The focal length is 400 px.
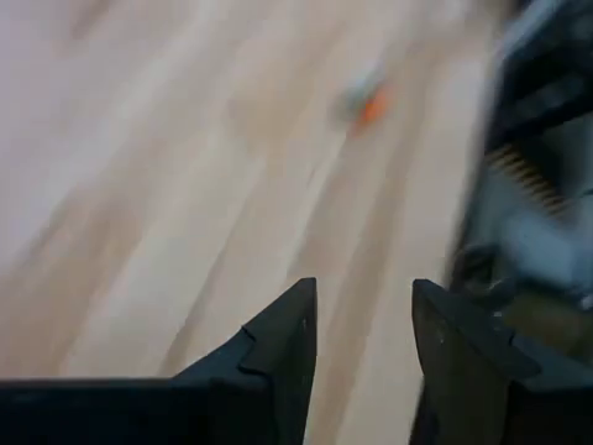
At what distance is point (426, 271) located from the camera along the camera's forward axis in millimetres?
339

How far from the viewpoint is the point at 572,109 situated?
59.9cm

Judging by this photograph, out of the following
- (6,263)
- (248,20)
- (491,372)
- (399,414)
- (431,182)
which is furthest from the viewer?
(431,182)

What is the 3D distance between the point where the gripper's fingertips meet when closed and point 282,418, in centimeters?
5.1

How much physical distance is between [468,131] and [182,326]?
34.9 cm

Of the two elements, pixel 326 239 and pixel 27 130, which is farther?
pixel 326 239

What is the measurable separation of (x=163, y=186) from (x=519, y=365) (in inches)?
8.94

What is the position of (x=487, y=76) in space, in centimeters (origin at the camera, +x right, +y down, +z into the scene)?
(23.0, -17.7, 46.5)

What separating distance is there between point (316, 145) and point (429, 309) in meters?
0.240

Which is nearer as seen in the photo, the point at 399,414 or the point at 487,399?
the point at 487,399

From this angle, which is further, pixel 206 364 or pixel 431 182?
pixel 431 182

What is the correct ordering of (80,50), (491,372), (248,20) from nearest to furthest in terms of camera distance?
(491,372) < (80,50) < (248,20)

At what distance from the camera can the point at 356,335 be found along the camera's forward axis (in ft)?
0.949

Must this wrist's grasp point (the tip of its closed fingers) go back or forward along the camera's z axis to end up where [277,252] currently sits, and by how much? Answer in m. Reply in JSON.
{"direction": "forward", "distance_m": 0.167}

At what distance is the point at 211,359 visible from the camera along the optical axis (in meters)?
0.065

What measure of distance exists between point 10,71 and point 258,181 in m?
0.148

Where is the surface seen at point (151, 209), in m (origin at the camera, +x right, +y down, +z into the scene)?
(-0.085, -0.008, 0.243)

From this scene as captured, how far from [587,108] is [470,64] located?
0.291m

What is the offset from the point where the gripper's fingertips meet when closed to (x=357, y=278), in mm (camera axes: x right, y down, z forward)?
(28, 23, 194)

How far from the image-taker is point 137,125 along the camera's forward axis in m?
0.251

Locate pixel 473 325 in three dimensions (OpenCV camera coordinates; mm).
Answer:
(34, 20, 74)

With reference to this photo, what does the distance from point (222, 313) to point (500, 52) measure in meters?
0.469

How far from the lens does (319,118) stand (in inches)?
12.66

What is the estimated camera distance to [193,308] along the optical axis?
24.0 centimetres

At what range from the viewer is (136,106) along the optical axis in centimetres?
25.4

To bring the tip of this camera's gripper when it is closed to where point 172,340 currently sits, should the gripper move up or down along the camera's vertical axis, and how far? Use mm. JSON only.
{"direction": "down", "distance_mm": 46}

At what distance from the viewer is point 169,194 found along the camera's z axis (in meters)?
0.250
